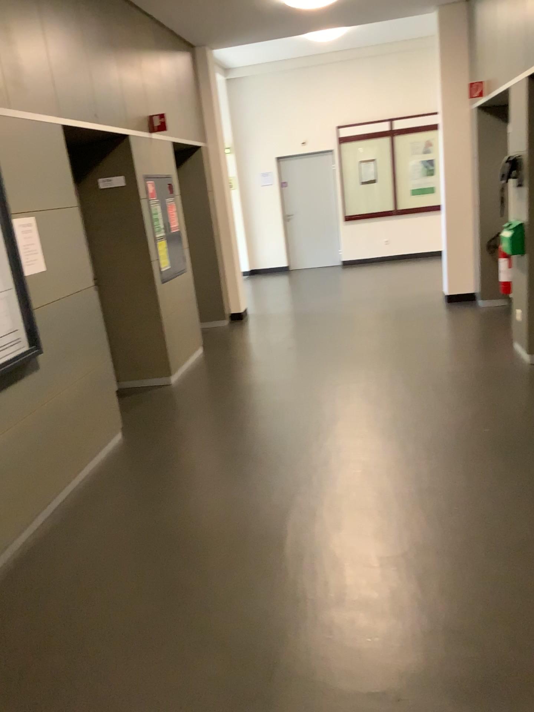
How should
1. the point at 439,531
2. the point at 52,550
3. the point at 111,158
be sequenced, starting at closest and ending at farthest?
the point at 439,531 → the point at 52,550 → the point at 111,158

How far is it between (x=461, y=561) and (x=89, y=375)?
2490 mm

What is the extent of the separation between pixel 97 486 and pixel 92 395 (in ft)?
2.09

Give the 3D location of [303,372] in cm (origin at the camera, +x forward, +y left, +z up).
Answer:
(499, -32, -21)

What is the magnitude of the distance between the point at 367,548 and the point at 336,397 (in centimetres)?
185

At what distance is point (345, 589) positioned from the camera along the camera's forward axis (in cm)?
236

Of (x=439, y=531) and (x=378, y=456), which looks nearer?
(x=439, y=531)

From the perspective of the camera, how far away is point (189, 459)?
145 inches

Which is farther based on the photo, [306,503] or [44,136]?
[44,136]

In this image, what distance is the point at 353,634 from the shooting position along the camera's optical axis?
2119 millimetres

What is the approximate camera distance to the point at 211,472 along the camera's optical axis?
348 cm

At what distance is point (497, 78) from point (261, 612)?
13.7 feet

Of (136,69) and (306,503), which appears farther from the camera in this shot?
(136,69)

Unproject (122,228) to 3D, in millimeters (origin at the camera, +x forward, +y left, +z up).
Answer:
(4875, 1184, 992)

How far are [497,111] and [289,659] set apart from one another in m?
4.55

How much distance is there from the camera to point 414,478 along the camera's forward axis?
3.14 meters

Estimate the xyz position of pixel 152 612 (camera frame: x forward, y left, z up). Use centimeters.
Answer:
(236, 45, -105)

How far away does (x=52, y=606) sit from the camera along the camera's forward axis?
2463 mm

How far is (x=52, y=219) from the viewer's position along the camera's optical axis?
11.4ft

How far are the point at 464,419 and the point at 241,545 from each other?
178 centimetres

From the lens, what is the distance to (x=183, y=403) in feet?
15.2

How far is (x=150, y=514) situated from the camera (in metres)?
3.09

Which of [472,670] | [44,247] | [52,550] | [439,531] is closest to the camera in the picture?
[472,670]
